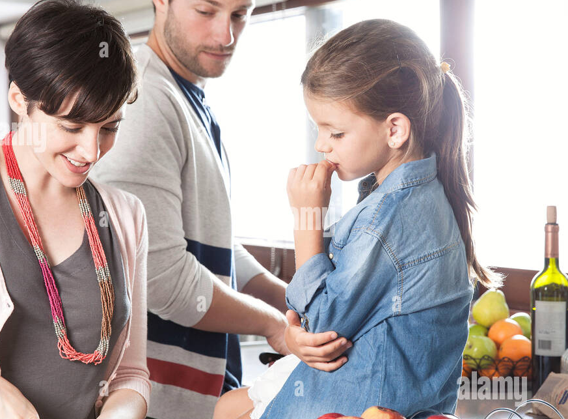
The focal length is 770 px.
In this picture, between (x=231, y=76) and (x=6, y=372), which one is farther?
(x=231, y=76)

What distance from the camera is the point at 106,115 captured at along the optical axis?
1.17 metres

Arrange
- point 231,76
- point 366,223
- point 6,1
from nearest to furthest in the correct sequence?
1. point 366,223
2. point 231,76
3. point 6,1

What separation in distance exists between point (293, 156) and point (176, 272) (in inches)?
70.7

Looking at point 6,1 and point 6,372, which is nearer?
point 6,372

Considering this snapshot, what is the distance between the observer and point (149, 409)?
1630 millimetres

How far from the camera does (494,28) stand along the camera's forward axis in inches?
95.7

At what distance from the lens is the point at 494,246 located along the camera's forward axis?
248 centimetres

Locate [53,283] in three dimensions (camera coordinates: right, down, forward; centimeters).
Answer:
(-35, 11, 117)

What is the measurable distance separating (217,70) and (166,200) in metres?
0.36

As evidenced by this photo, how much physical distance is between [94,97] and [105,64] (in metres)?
0.06

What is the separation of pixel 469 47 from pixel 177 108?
1208 millimetres

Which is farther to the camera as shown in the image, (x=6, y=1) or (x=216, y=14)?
(x=6, y=1)

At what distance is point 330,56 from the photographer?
1190 mm

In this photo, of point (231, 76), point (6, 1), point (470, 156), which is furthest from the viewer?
point (6, 1)

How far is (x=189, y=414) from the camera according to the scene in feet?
5.32

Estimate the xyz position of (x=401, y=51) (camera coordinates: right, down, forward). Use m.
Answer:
(0.18, -0.24, 1.19)

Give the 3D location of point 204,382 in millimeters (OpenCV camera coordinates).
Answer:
(-171, 374, 1646)

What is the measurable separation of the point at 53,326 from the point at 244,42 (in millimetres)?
2493

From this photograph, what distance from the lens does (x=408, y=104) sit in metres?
1.18

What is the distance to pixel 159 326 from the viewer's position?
5.43 ft

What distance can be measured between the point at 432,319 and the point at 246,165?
2.57m

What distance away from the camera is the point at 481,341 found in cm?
185
